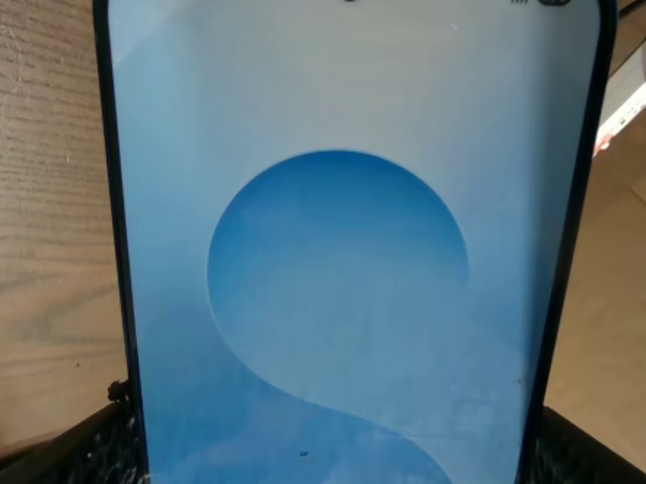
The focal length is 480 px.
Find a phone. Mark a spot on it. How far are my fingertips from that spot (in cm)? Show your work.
Where the fingertips would meet: pixel (330, 430), depth ≈ 9.5 cm
Phone: pixel (349, 137), depth ≈ 7.1 cm
Ahead = object depth - fingertip depth = 7.1 - 9.5 = -2.4 cm
Right of the fingertips ≈ 0.3 cm
Down from the fingertips ≈ -5.2 cm
Total distance = √(ahead² + right² + down²) = √((-2.4)² + 0.3² + (-5.2)²) = 5.7 cm
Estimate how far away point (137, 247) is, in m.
0.077
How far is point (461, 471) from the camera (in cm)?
8.7
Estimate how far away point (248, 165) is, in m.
0.072
